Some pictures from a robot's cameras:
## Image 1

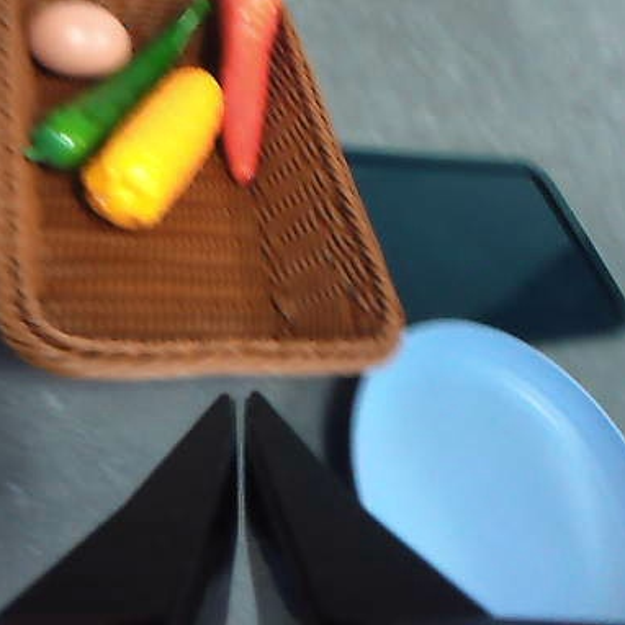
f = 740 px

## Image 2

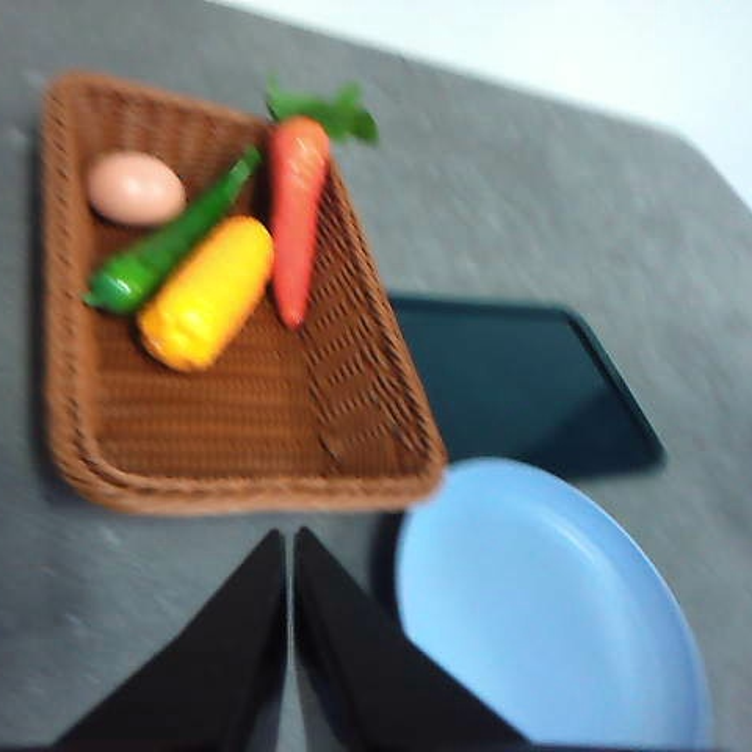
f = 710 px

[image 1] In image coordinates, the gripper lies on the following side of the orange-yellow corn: right.
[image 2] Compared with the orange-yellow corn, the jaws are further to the right in the image.
